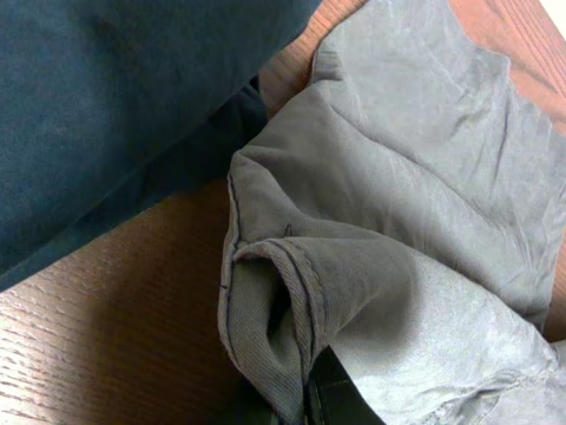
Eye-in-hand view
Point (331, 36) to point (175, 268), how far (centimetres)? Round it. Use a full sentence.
The distance separating point (331, 36) and point (175, 268) is roughly 17cm.
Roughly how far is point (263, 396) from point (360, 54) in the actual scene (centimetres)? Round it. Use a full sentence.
distance from point (263, 396) to point (360, 54) is roughly 23cm
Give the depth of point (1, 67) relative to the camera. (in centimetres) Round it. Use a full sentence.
The distance from the camera to point (1, 67) is 10cm.
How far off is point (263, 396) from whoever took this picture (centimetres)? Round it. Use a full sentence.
From the lens, point (263, 396) is about 6cm away.
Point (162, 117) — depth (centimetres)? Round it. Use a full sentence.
The image puts point (162, 117) at a depth of 12cm.
